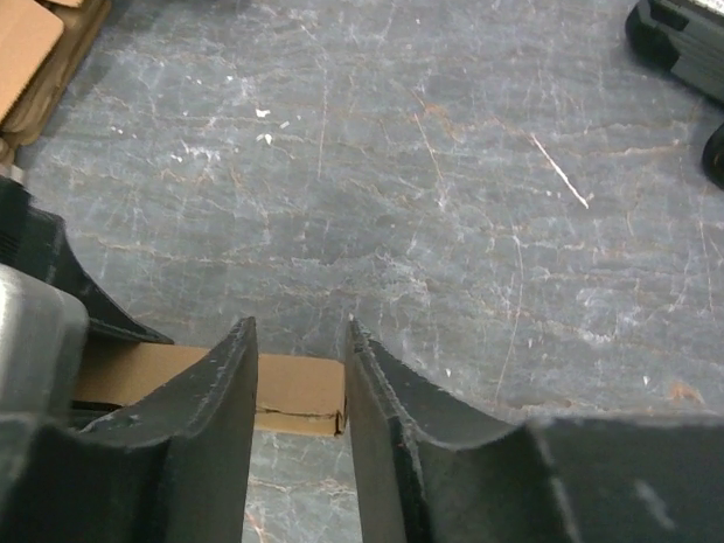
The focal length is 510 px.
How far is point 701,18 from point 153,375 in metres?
0.40

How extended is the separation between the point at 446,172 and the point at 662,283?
0.16 m

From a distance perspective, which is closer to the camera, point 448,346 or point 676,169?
point 448,346

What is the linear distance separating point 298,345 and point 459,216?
0.484 ft

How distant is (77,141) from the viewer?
391 mm

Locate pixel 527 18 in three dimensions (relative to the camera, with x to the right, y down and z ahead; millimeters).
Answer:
(135, -209, 431)

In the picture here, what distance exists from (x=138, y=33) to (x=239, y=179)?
0.18 meters

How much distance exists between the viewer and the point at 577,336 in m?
0.35

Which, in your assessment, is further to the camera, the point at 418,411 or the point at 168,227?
the point at 168,227

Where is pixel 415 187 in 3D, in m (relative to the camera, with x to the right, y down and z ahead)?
(0.038, -0.062, 0.381)

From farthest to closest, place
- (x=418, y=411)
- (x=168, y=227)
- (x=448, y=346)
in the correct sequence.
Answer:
(x=168, y=227)
(x=448, y=346)
(x=418, y=411)

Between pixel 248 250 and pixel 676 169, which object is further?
pixel 676 169

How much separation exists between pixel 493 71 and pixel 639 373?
0.25 meters

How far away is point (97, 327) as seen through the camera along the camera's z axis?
0.597 ft

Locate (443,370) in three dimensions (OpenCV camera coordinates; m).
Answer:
(0.052, 0.065, 0.338)

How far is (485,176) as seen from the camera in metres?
0.38

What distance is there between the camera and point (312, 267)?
35.9 cm

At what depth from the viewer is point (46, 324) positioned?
0.272 ft

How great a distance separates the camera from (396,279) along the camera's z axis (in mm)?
358

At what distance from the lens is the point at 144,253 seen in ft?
1.18

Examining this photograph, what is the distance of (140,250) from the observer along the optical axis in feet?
1.19

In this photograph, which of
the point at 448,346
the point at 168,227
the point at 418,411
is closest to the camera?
the point at 418,411

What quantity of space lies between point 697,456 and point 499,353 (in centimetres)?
31.8
